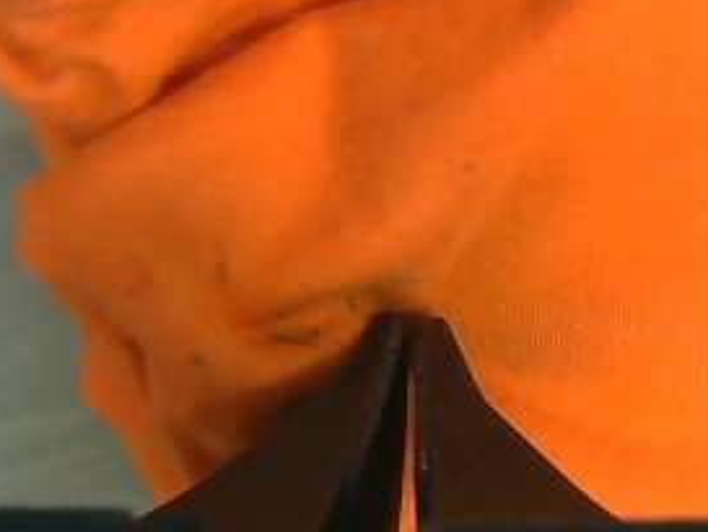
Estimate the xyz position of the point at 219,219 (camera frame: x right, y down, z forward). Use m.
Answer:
(-0.016, -0.006, 0.127)

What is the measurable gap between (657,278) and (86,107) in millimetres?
87

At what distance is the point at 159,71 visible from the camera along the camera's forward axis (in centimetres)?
12.4

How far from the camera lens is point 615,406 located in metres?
0.159

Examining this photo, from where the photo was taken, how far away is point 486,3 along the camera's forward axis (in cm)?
13.3

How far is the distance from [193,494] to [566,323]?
0.262 feet

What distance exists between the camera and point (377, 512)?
91mm

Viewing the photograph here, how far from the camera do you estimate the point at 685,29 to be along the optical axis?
0.141 metres

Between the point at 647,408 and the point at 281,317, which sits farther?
the point at 647,408

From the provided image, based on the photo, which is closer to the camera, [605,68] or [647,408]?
[605,68]

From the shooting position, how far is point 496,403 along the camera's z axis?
0.153m

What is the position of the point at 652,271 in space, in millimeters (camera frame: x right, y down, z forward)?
(46, 1, 154)

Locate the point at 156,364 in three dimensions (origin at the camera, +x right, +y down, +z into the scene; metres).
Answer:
(-0.025, 0.012, 0.133)

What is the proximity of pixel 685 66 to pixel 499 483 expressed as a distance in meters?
0.083

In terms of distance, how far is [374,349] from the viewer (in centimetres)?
12.9

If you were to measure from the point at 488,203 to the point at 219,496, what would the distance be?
0.224 feet

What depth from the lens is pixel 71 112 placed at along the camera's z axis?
12.4 cm

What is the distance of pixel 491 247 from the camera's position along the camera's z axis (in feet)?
0.475

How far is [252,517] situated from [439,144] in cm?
6.6
